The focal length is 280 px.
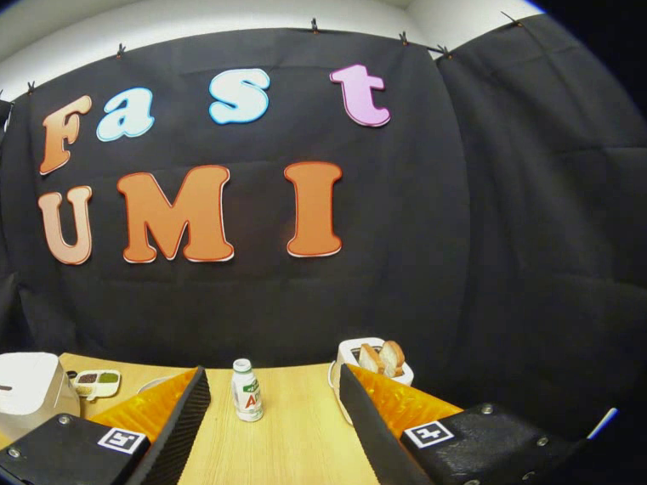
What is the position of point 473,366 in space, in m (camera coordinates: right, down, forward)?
(0.556, 0.474, 0.761)

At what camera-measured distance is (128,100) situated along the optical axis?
60.8 centimetres

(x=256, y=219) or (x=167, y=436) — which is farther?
(x=256, y=219)

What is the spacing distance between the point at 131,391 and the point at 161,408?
725mm

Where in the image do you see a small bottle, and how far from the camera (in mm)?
(247,391), 448 mm

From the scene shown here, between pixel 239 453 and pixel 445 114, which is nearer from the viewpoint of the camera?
pixel 239 453

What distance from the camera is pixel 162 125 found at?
0.655m

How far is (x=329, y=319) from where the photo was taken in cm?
80.9

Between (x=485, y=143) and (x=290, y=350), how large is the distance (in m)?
1.022

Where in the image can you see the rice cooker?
(14, 390)

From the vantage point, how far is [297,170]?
73.8 centimetres

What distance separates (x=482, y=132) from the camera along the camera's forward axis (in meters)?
0.756

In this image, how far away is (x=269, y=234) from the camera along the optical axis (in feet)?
2.467

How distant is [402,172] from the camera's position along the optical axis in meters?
0.803

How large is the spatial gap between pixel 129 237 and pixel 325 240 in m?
0.596

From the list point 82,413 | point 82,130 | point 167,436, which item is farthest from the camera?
point 82,130

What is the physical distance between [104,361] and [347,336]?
860mm

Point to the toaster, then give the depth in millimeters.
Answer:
[347, 353], 538 millimeters

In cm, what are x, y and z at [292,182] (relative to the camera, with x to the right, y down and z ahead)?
(-8.4, -19.2, 74.3)

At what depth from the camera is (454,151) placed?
0.837 m
